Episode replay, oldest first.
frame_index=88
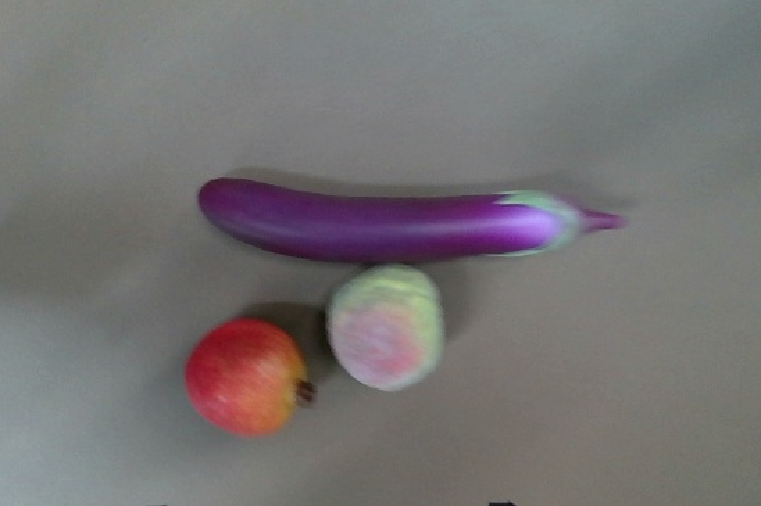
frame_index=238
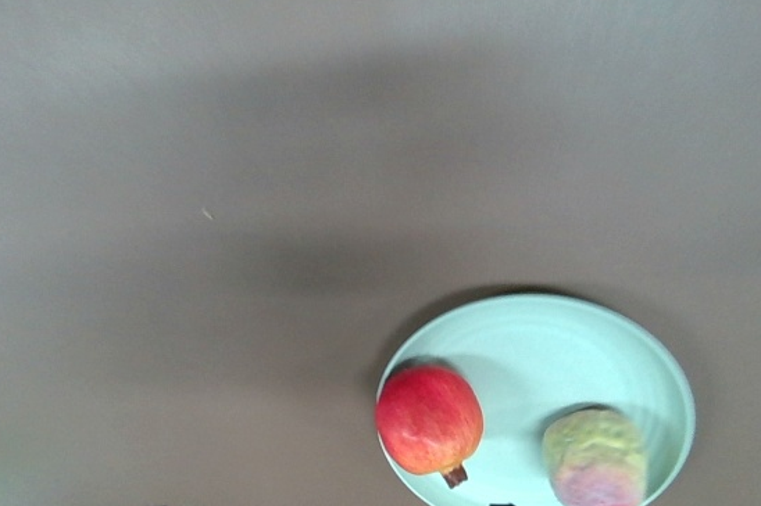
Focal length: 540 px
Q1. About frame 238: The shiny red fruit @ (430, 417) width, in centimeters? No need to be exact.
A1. 8

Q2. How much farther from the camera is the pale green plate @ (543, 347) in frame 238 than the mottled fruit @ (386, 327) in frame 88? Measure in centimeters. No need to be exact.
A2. 7

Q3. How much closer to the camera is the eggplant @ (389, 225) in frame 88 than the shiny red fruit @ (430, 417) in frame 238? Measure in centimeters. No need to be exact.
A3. 5

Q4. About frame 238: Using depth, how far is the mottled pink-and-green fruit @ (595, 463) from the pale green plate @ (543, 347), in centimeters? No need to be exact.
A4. 8

